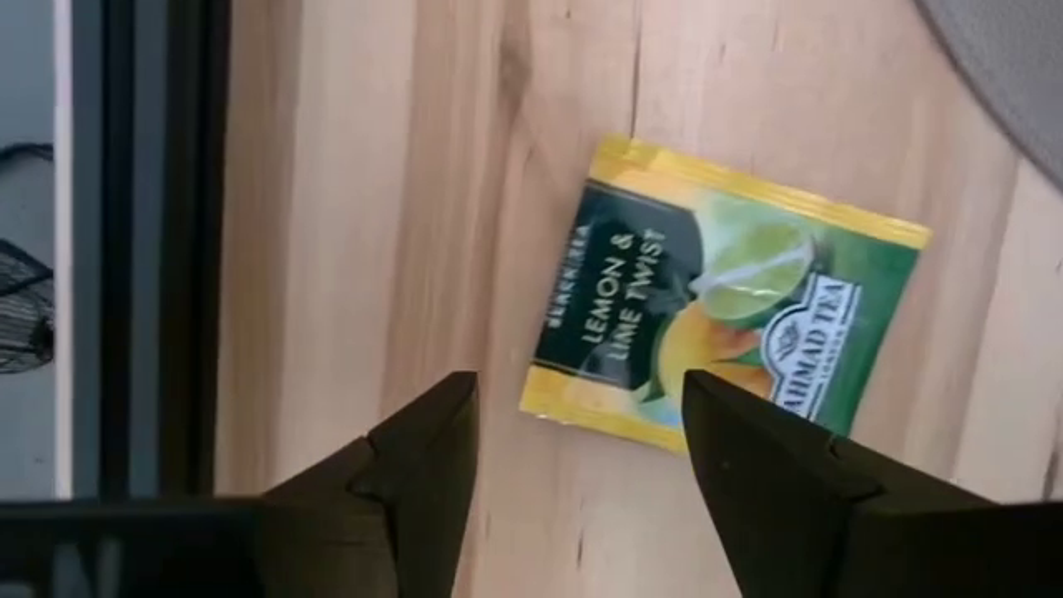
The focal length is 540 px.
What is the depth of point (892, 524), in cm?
5.3
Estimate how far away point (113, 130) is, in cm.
10.8
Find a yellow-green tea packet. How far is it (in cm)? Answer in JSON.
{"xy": [718, 301], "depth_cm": 12.4}
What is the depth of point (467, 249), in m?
0.125
